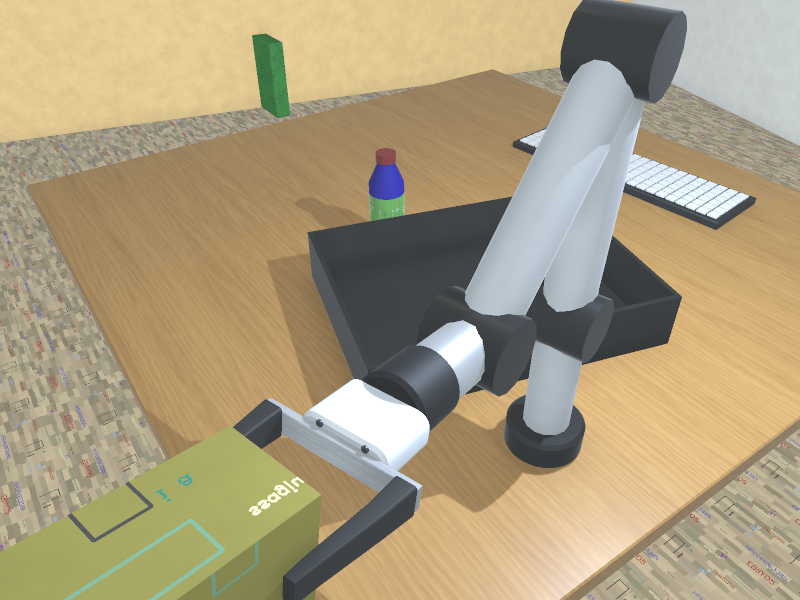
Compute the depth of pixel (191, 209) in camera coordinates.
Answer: 1149mm
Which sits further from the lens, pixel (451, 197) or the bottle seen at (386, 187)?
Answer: pixel (451, 197)
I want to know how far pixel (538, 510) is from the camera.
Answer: 661mm
